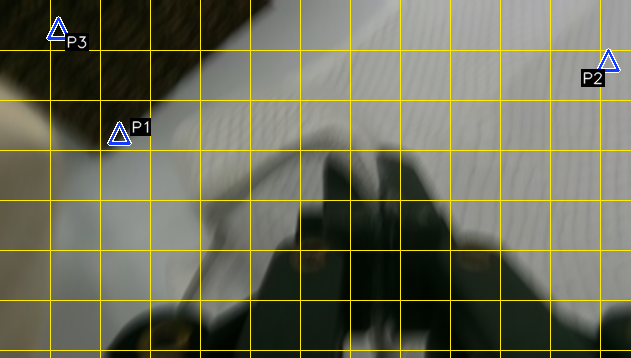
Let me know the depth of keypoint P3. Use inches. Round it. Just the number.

10

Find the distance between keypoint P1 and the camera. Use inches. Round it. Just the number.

12

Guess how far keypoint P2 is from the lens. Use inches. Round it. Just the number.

9

